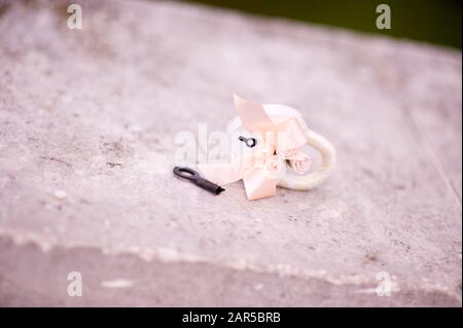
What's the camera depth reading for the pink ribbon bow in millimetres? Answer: 400
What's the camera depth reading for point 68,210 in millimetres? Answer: 366
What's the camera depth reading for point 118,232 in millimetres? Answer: 361
